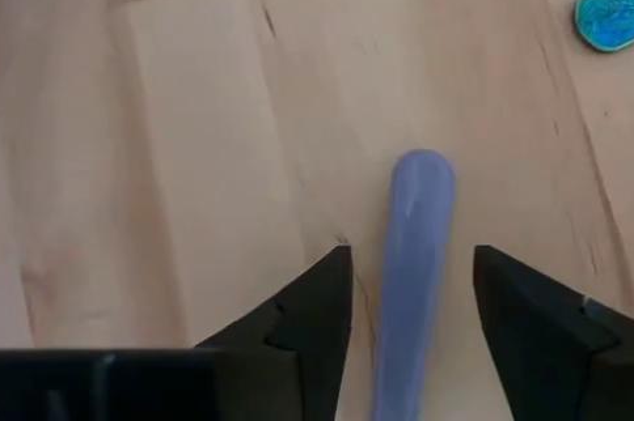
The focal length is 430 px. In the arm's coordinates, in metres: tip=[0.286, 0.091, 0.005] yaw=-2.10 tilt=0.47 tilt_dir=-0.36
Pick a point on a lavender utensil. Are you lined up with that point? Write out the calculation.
Lavender utensil: pixel (419, 233)
Going straight down, the gripper lands at: (420, 256)
Error right in the picture ≈ 0.000 m
Error up in the picture ≈ 0.007 m
Picture right, in the arm's axes = (cos(yaw), sin(yaw)) = (cos(-2.10), sin(-2.10)) = (-0.505, -0.863)
Picture up, in the arm's axes = (-sin(yaw), cos(yaw)) = (0.863, -0.505)
Move = error right × picture right + error up × picture up = 0.000 × (-0.505, -0.863) + 0.007 × (0.863, -0.505) = (0.006, -0.004) m
Target = tip + move = (0.286, 0.091) + (0.006, -0.004) = (0.292, 0.087) m
Distance to move = √(0.006² + (-0.004)²) = 0.007 m
Lined up (within 0.02 m)? 0.007 < 0.02, so yes
